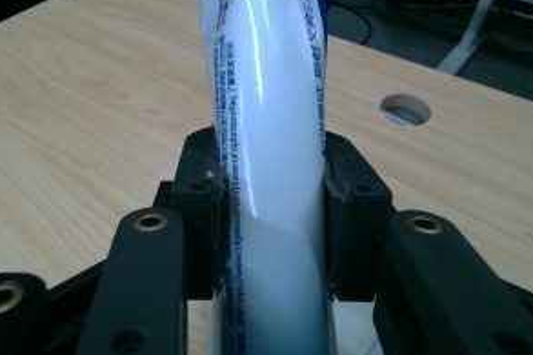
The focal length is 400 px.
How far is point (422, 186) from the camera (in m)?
0.339
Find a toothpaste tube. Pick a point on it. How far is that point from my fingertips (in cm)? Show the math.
Where the fingertips would meet: at (263, 177), depth ≈ 11.2 cm
Toothpaste tube: at (262, 19), depth ≈ 8.7 cm
Forward = object depth − fingertip depth = 8.7 − 11.2 = -2.5 cm
Right of the fingertips ≈ -0.2 cm
Down from the fingertips ≈ -3.7 cm
Total distance = √(forward² + right² + down²) = √((-2.5)² + (-0.2)² + (-3.7)²) = 4.5 cm
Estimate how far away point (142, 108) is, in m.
0.426
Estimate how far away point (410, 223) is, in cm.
7.5
